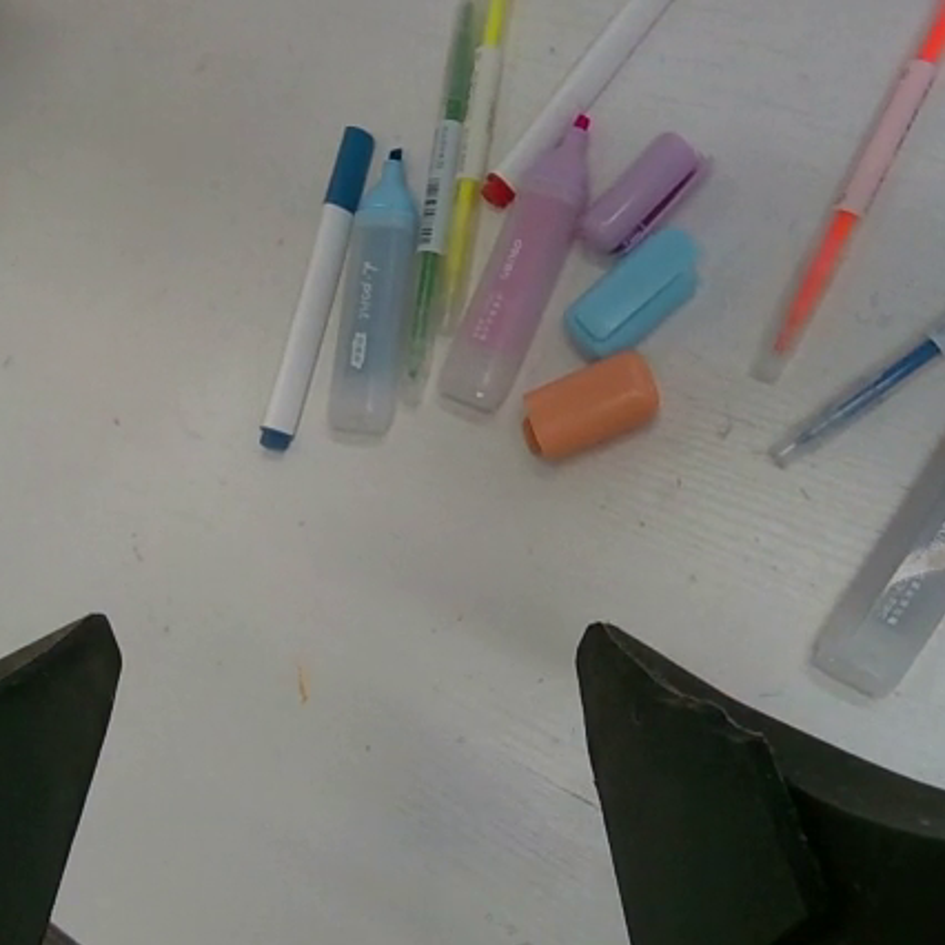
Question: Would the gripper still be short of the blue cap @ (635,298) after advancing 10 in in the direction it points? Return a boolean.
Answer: False

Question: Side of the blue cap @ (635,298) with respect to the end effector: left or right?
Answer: Going by the photo, right.

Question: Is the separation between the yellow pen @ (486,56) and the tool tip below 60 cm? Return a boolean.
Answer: True

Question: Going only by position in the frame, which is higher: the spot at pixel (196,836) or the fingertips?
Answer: The fingertips are higher in the frame.

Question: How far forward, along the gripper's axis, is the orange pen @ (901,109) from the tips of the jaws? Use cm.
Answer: Approximately 18.7 cm.

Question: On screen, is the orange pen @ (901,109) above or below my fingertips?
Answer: The orange pen @ (901,109) appears above the fingertips in the photo.

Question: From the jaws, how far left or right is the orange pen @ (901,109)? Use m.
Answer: My estimate is 0.163 m to the right.

